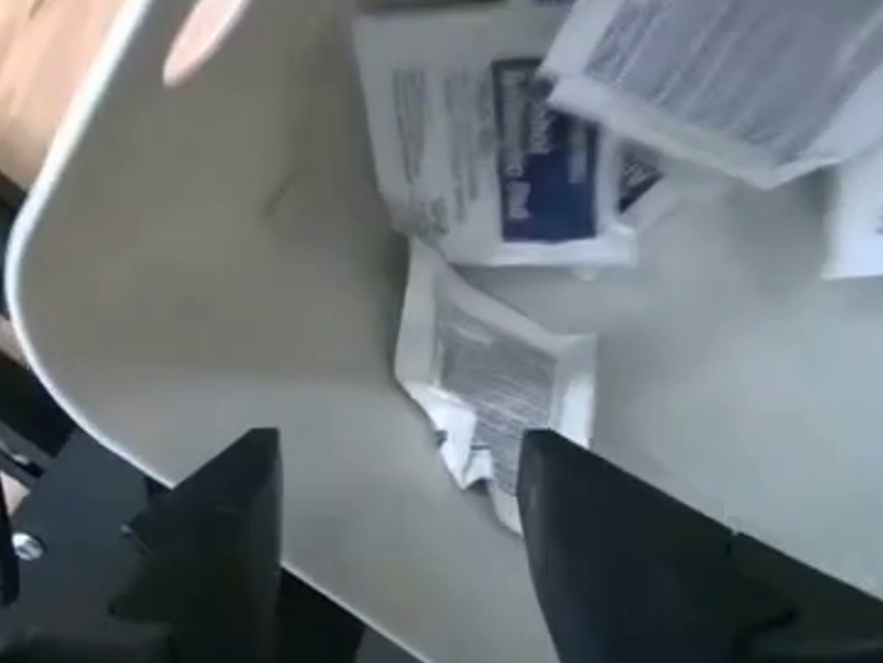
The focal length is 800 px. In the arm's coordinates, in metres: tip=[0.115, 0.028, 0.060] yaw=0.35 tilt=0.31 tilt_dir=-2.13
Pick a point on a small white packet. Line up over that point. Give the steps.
Small white packet: at (497, 172)
Where the gripper would land: (462, 286)
Offset right in the image ~ 0.004 m
Offset up in the image ~ 0.022 m
Image right, in the arm's axes = (cos(yaw), sin(yaw)) = (cos(0.35), sin(0.35)) = (0.939, 0.343)
Image up, in the arm's axes = (-sin(yaw), cos(yaw)) = (-0.343, 0.939)
Move = offset right * image right + offset up * image up = 0.004 * (0.939, 0.343) + 0.022 * (-0.343, 0.939) = (-0.004, 0.022) m
Goal = tip + move = (0.115, 0.028) + (-0.004, 0.022) = (0.111, 0.050) m
Distance to move = sqrt((-0.004)**2 + 0.022**2) = 0.022 m
Lined up before the move (within 0.02 m)? 0.022 >= 0.02, so no
